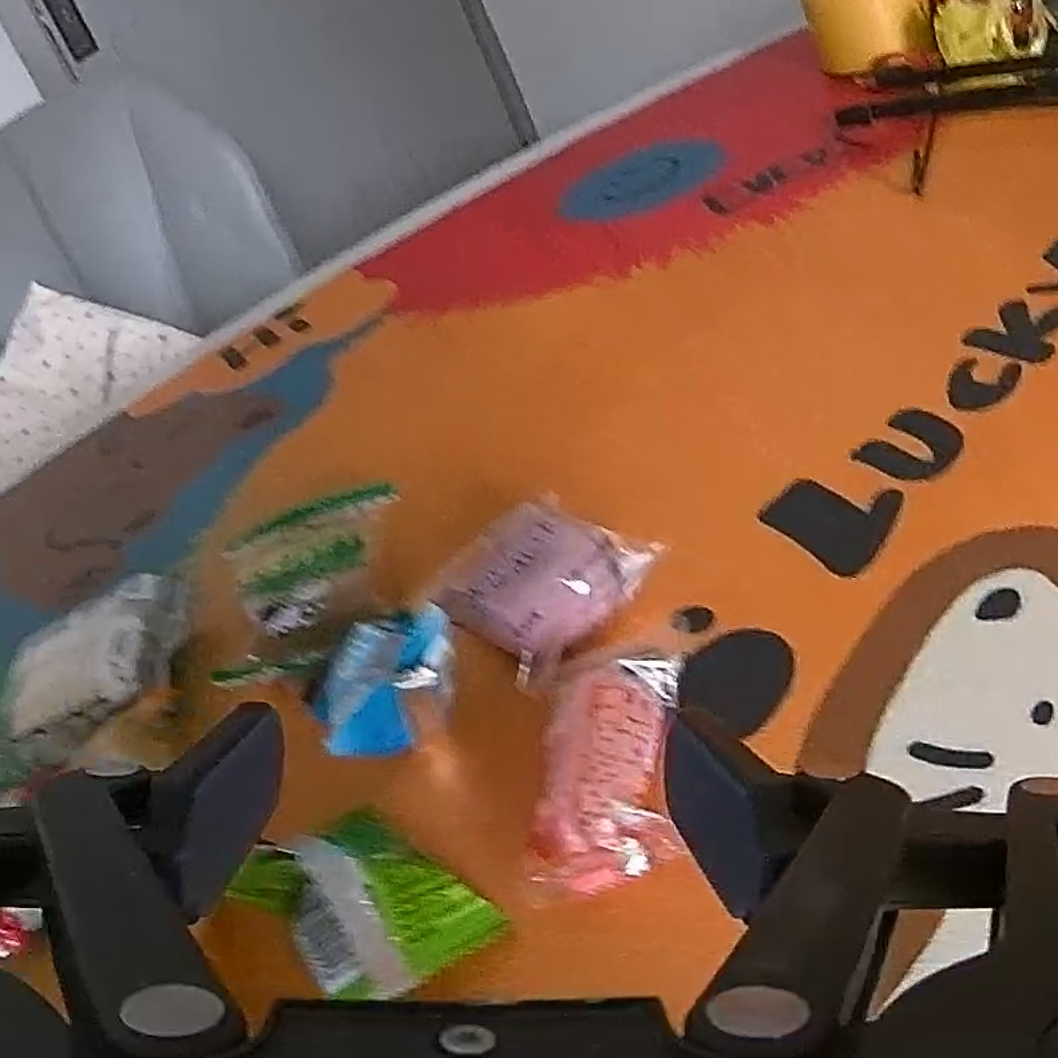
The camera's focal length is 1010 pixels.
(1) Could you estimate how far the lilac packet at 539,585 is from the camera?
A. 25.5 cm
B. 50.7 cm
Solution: A. 25.5 cm
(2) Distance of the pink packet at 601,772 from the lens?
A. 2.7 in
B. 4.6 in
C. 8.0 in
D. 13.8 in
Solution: C. 8.0 in
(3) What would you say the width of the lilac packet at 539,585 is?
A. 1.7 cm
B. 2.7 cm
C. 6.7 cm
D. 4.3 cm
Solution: D. 4.3 cm
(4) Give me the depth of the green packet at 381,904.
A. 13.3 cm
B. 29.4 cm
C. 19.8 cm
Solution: C. 19.8 cm
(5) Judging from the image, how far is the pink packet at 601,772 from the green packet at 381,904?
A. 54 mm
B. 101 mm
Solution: A. 54 mm
